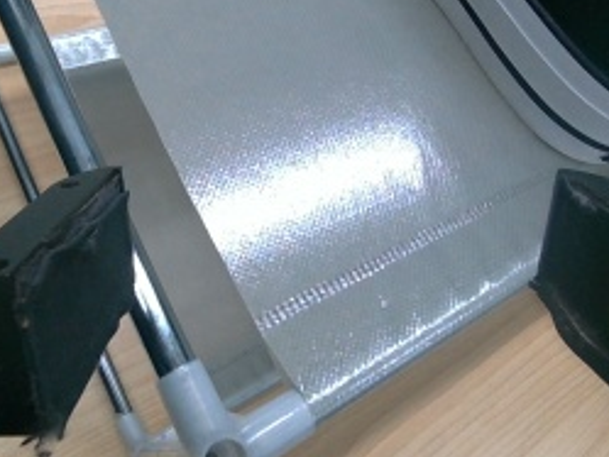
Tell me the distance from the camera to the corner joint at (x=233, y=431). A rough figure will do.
around 5 inches

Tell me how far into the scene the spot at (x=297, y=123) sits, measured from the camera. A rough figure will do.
around 6 inches

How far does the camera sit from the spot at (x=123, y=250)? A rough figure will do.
around 4 inches

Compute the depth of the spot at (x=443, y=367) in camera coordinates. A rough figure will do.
around 14 inches

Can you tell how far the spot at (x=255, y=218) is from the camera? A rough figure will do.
around 6 inches

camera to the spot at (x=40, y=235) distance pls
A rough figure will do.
around 3 inches

